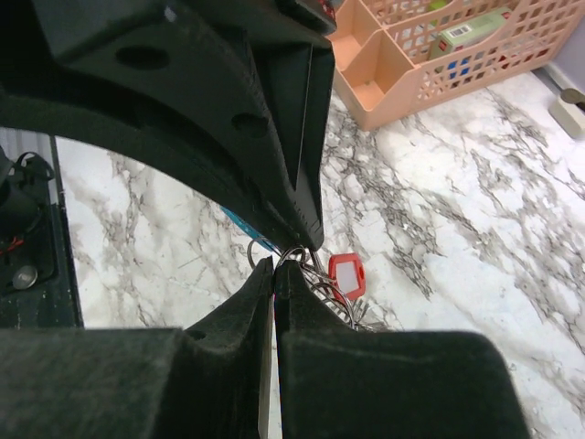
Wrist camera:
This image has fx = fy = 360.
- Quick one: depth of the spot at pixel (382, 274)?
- 42.0 centimetres
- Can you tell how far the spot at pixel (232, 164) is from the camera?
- 11.4 centimetres
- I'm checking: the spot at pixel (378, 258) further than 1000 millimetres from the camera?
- No
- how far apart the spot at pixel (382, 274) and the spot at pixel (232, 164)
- 33.9 centimetres
